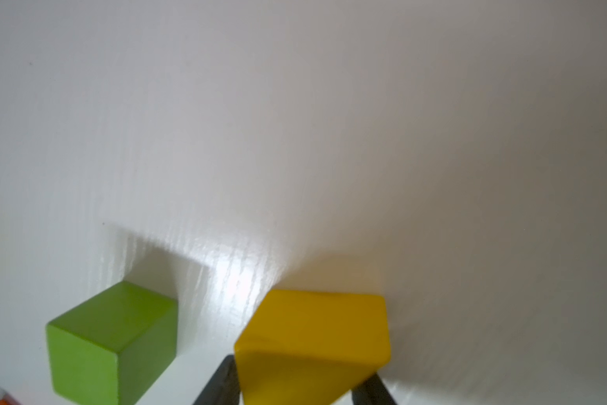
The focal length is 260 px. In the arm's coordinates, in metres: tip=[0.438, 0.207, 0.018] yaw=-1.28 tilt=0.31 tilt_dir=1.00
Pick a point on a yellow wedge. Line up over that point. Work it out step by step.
Yellow wedge: pixel (316, 329)
Going straight down, the gripper lands at: (292, 371)
Offset right in the picture ≈ 0.009 m
Offset up in the picture ≈ 0.022 m
Picture right, in the arm's axes = (cos(yaw), sin(yaw)) = (cos(-1.28), sin(-1.28)) = (0.287, -0.958)
Picture up, in the arm's axes = (-sin(yaw), cos(yaw)) = (0.958, 0.287)
Move = offset right * picture right + offset up * picture up = 0.009 * (0.287, -0.958) + 0.022 * (0.958, 0.287) = (0.024, -0.002) m
Target = tip + move = (0.438, 0.207) + (0.024, -0.002) = (0.462, 0.205) m
Distance to move = sqrt(0.024^2 + (-0.002)^2) = 0.024 m
Lined up before the move (within 0.02 m)? 0.024 >= 0.02, so no
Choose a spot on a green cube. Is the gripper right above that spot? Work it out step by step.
Green cube: pixel (109, 348)
Going straight down, the gripper lands at: (292, 371)
Offset right in the picture ≈ -0.062 m
Offset up in the picture ≈ 0.010 m
Picture right, in the arm's axes = (cos(yaw), sin(yaw)) = (cos(-1.28), sin(-1.28)) = (0.287, -0.958)
Picture up, in the arm's axes = (-sin(yaw), cos(yaw)) = (0.958, 0.287)
Move = offset right * picture right + offset up * picture up = -0.062 * (0.287, -0.958) + 0.010 * (0.958, 0.287) = (-0.008, 0.062) m
Target = tip + move = (0.438, 0.207) + (-0.008, 0.062) = (0.430, 0.269) m
Distance to move = sqrt((-0.008)^2 + 0.062^2) = 0.063 m
Lined up (within 0.02 m)? 0.063 >= 0.02, so no
